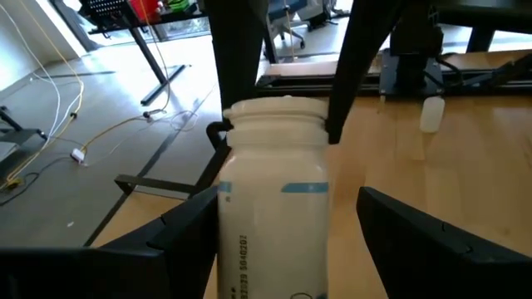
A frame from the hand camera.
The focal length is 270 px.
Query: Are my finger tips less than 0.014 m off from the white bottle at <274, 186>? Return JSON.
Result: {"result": false}
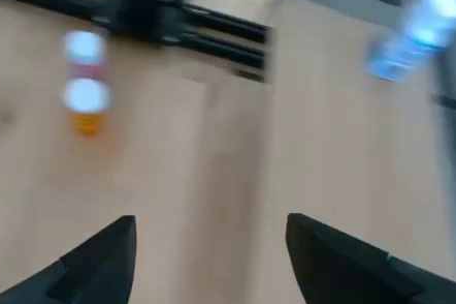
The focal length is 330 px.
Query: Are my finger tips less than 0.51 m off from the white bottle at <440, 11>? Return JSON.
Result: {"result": true}
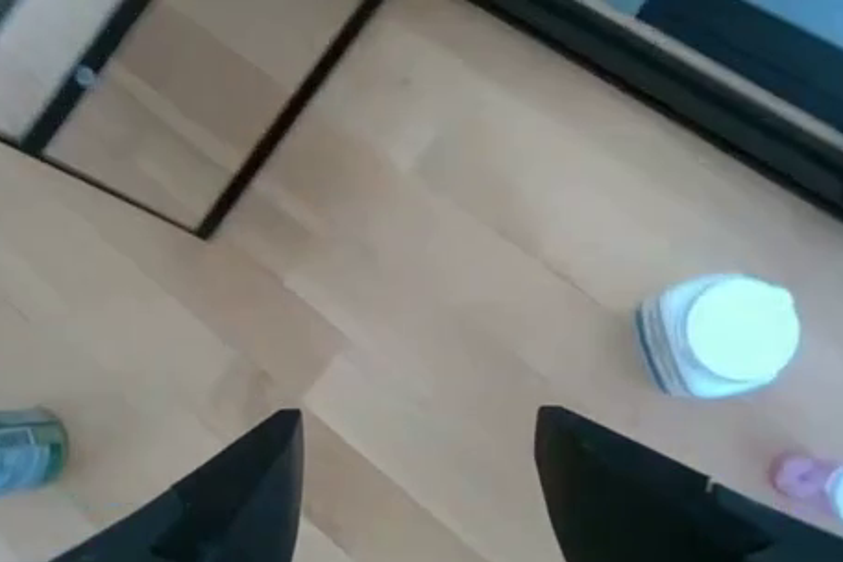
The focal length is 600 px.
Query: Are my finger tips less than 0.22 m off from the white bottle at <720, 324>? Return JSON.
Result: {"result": true}
